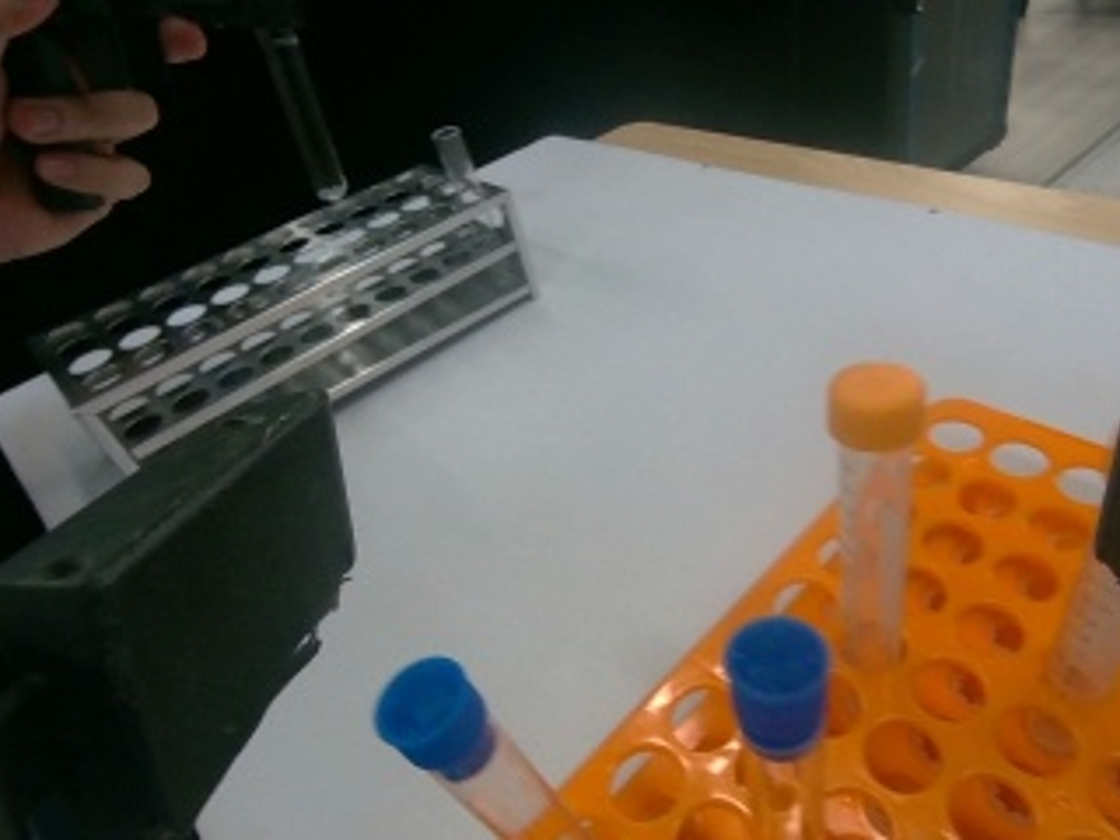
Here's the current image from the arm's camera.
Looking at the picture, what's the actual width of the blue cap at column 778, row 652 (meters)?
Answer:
0.013
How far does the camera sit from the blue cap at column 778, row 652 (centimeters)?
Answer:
11.9
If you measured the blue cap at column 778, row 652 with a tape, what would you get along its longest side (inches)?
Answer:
0.8
